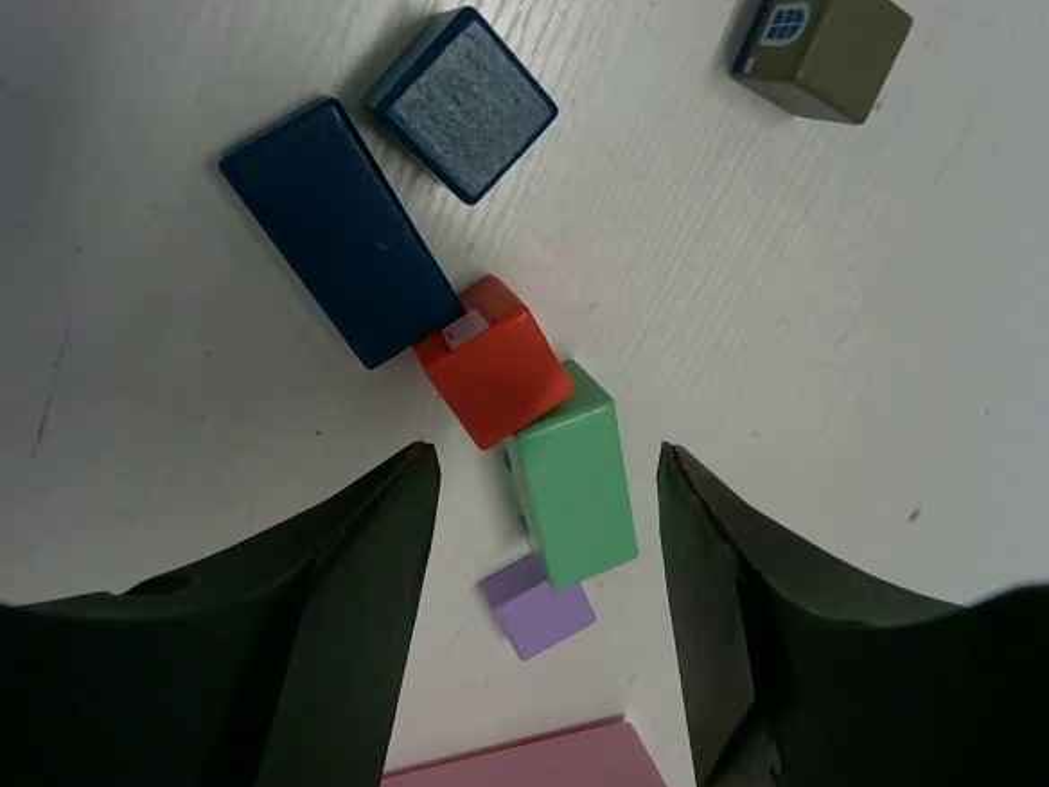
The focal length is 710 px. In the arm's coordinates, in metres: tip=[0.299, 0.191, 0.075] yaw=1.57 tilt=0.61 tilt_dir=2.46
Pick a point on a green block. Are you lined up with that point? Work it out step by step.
Green block: pixel (568, 471)
Going straight down, the gripper lands at: (495, 395)
Gap right in the picture ≈ 0.020 m
Gap up in the picture ≈ -0.027 m
Picture right, in the arm's axes = (cos(yaw), sin(yaw)) = (cos(1.57), sin(1.57)) = (0.001, 1.000)
Picture up, in the arm's axes = (-sin(yaw), cos(yaw)) = (-1.000, 0.001)
Move = gap right · picture right + gap up · picture up = 0.020 · (0.001, 1.000) + (-0.027) · (-1.000, 0.001) = (0.027, 0.020) m
Target = tip + move = (0.299, 0.191) + (0.027, 0.020) = (0.326, 0.211) m
Distance to move = √(0.027² + 0.020²) = 0.034 m
Lined up (within 0.02 m)? 0.034 ≥ 0.02, so no
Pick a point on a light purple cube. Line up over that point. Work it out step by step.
Light purple cube: pixel (536, 615)
Going straight down, the gripper lands at: (495, 395)
Gap right in the picture ≈ 0.015 m
Gap up in the picture ≈ -0.092 m
Picture right, in the arm's axes = (cos(yaw), sin(yaw)) = (cos(1.57), sin(1.57)) = (0.001, 1.000)
Picture up, in the arm's axes = (-sin(yaw), cos(yaw)) = (-1.000, 0.001)
Move = gap right · picture right + gap up · picture up = 0.015 · (0.001, 1.000) + (-0.092) · (-1.000, 0.001) = (0.092, 0.015) m
Target = tip + move = (0.299, 0.191) + (0.092, 0.015) = (0.391, 0.206) m
Distance to move = √(0.092² + 0.015²) = 0.093 m
Lined up to begin with (within 0.02 m)? 0.093 ≥ 0.02, so no
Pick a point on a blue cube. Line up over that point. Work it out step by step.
Blue cube: pixel (457, 101)
Going straight down, the gripper lands at: (495, 395)
Gap right in the picture ≈ -0.006 m
Gap up in the picture ≈ 0.070 m
Picture right, in the arm's axes = (cos(yaw), sin(yaw)) = (cos(1.57), sin(1.57)) = (0.001, 1.000)
Picture up, in the arm's axes = (-sin(yaw), cos(yaw)) = (-1.000, 0.001)
Move = gap right · picture right + gap up · picture up = -0.006 · (0.001, 1.000) + 0.070 · (-1.000, 0.001) = (-0.070, -0.006) m
Target = tip + move = (0.299, 0.191) + (-0.070, -0.006) = (0.229, 0.185) m
Distance to move = √((-0.070)² + (-0.006)²) = 0.070 m
Lined up to begin with (within 0.02 m)? 0.070 ≥ 0.02, so no
